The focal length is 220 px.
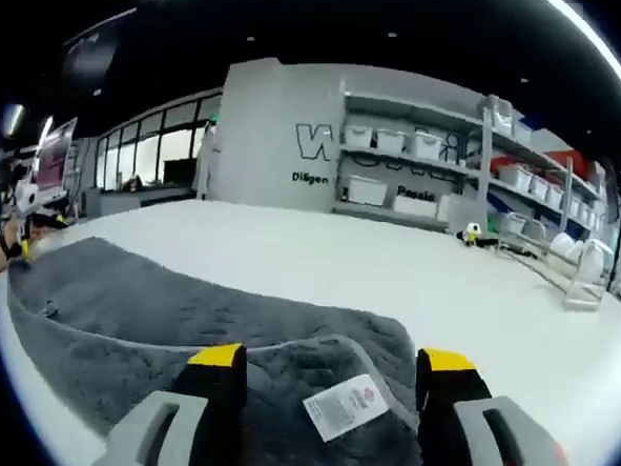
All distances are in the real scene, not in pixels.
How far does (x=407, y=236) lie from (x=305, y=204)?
82.28 inches

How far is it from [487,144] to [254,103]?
2.724 m

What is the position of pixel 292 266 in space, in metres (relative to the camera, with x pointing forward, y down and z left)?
(0.371, 0.056, 0.030)

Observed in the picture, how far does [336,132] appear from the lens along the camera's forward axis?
250.1cm

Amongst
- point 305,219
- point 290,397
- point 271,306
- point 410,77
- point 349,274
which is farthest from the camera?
point 410,77

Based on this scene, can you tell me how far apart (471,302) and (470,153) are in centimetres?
274.6

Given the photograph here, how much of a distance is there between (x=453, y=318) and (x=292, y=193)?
2.611 m

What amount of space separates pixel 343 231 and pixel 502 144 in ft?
8.648

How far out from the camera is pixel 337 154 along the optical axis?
2.506 meters

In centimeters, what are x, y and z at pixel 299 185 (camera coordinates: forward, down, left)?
(271.2, -58.5, 13.3)

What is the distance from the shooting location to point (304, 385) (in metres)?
0.126

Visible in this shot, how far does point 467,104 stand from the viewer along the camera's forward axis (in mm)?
2023

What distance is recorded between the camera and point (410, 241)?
653 millimetres

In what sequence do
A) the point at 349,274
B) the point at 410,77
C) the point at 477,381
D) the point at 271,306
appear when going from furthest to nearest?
the point at 410,77 > the point at 349,274 > the point at 271,306 > the point at 477,381

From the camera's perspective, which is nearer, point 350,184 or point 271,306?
point 271,306

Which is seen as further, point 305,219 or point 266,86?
point 266,86

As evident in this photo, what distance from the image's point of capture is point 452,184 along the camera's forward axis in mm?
2279

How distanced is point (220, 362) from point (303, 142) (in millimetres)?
2767

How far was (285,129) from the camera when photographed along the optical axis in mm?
2577

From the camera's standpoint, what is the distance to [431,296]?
0.985 feet

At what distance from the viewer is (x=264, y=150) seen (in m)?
2.647

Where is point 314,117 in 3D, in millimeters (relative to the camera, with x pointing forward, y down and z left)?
(2499, -1439, -30)

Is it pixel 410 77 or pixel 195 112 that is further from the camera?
pixel 195 112
